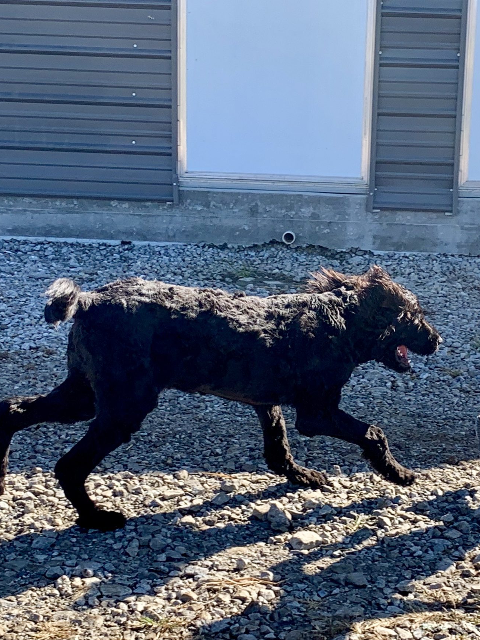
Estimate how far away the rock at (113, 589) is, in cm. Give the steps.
Edge pixels: (100, 590), (131, 590)
True span ≈ 13.8 cm
Span in pixels = 131 - 100 = 31 px
Focal length ≈ 950 px
Distance from the camera = focal length · true span / span in pixels = 950 · 13.8 / 31 = 422.9 cm
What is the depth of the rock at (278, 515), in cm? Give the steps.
Edge pixels: (278, 502), (278, 531)
True span ≈ 14.5 cm
Span in pixels = 531 - 502 = 29 px
Distance from the camera = focal length · true span / span in pixels = 950 · 14.5 / 29 = 475.0 cm
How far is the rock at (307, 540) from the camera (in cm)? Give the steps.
Edge pixels: (288, 542), (322, 539)
True span ≈ 16.8 cm
Span in pixels = √((322 - 288)² + (542 - 539)²) = 34 px
Distance from the camera = focal length · true span / span in pixels = 950 · 16.8 / 34 = 469.4 cm
